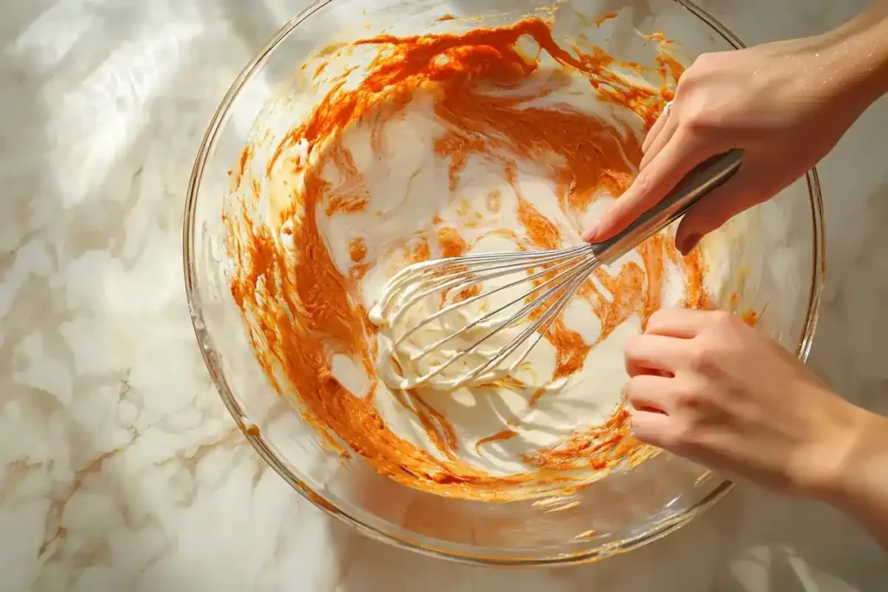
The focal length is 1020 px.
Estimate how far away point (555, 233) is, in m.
0.628
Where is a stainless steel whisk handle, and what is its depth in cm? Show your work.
Location: (671, 205)
Endpoints: (598, 260), (742, 152)
Size in pixels = √((742 − 598)² + (260 − 152)²) = 180 px
Actual size ≈ 8.8 cm
Distance from the camera = focal length × actual size / size in pixels = 1020 × 8.8 / 180 = 49.9 cm
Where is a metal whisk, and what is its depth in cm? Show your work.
Location: (515, 291)
Endpoints: (393, 358), (741, 160)
Size in pixels = √((741 − 393)² + (358 − 160)²) = 400 px
Actual size ≈ 23.1 cm
Distance from the camera = focal length × actual size / size in pixels = 1020 × 23.1 / 400 = 58.9 cm
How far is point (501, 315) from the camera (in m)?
0.604
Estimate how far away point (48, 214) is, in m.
0.608
